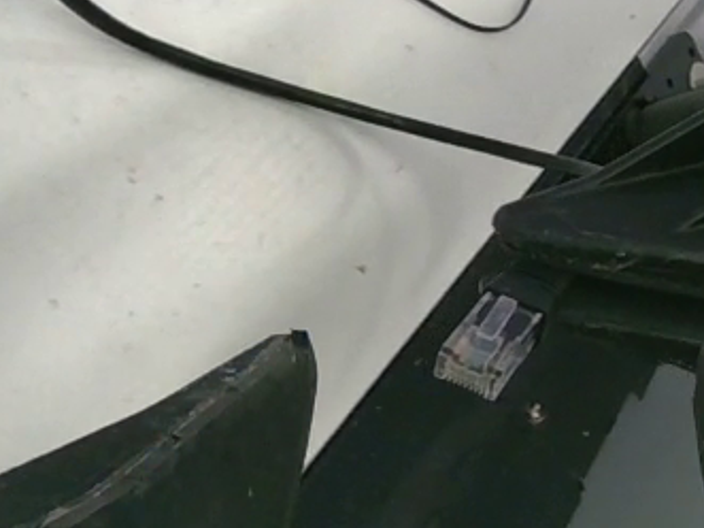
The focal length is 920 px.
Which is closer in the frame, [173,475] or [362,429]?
[173,475]

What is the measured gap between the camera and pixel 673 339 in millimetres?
183

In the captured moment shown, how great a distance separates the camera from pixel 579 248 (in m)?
0.178

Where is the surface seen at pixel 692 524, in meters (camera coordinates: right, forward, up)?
(0.199, 0.515, -0.154)

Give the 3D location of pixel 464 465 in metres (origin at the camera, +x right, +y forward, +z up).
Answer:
(0.051, 0.406, -0.089)

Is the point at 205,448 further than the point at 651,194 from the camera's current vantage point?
No

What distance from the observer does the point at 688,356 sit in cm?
18.6

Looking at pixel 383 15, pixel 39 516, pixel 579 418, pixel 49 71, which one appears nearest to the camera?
pixel 39 516

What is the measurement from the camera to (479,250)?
0.432 metres

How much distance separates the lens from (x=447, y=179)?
42.3 centimetres

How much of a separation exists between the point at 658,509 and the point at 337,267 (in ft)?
0.822

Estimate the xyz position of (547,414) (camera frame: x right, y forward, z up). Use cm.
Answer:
(9.6, 44.3, -7.4)

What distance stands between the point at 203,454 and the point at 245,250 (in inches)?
9.74

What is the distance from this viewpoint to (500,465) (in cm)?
41.9

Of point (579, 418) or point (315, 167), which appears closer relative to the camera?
point (315, 167)

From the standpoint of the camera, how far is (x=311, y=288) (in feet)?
1.217

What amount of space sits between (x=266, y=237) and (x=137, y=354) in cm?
6.6

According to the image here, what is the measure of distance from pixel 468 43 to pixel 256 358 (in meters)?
0.337

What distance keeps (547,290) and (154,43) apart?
209 mm

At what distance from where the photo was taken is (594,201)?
191 millimetres

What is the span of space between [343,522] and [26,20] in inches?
8.25

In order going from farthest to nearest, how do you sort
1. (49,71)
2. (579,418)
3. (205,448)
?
(579,418)
(49,71)
(205,448)

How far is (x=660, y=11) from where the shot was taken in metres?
0.559
